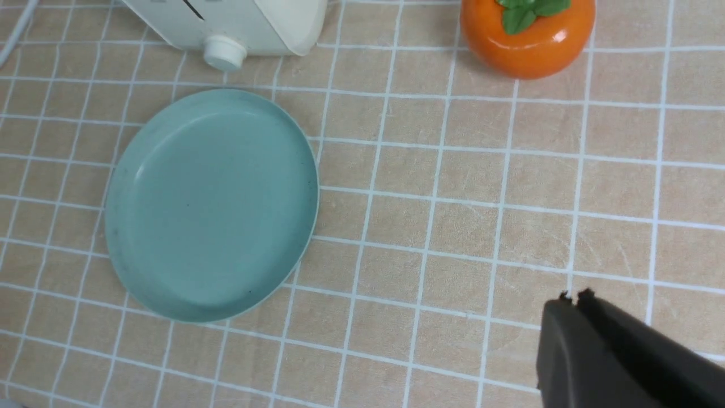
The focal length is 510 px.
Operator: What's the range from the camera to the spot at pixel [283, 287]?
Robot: approximately 39.6 cm
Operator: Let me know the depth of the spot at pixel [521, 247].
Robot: approximately 35.5 cm
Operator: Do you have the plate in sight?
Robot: yep
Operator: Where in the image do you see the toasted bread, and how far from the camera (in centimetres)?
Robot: The camera can't see the toasted bread from here.
